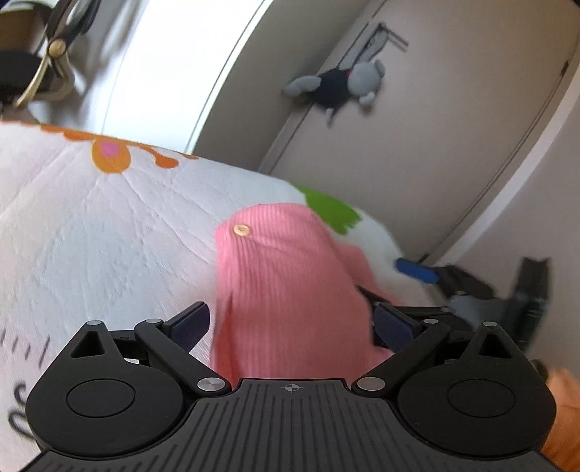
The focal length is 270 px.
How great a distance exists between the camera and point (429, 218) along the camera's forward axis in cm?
104.7

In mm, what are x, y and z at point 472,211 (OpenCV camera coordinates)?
(761, -119, 966)

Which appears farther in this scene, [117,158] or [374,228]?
[374,228]

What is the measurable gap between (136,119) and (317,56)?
25.57 inches

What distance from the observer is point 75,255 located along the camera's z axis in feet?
0.46

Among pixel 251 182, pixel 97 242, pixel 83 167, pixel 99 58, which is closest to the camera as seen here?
pixel 97 242

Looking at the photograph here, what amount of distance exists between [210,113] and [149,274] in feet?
1.71

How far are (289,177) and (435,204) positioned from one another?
0.63 meters

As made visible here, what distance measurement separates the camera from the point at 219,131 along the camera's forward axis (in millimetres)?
671

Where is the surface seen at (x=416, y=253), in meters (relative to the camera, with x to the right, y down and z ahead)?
(0.556, 0.064, 1.139)

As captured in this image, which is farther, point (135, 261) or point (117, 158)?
point (117, 158)

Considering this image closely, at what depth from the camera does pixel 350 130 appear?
3.231 ft

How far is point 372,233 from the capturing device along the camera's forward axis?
432 mm

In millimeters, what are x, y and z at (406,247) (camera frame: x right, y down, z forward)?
(505, 36, 1143)

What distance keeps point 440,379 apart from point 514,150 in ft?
3.94

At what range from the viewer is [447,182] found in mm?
956

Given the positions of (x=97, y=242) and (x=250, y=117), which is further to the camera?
(x=250, y=117)

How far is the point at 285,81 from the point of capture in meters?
0.78

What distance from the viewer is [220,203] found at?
26.4 cm

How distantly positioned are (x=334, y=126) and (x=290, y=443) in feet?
3.54

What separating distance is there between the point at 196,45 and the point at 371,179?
2.639 ft

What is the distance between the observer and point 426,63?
77.4cm

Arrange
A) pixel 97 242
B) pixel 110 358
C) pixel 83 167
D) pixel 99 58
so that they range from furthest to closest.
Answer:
pixel 99 58 → pixel 83 167 → pixel 97 242 → pixel 110 358
